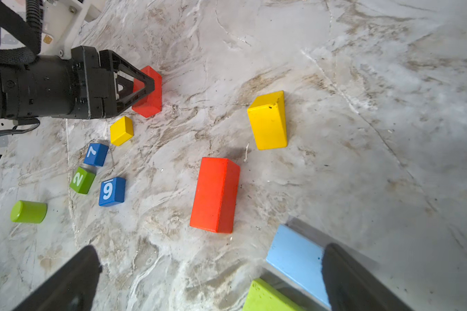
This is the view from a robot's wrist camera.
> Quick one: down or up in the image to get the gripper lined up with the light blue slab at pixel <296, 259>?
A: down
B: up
A
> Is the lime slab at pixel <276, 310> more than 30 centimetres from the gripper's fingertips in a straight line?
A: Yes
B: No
B
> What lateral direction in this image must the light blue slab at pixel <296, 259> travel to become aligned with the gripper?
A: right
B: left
B
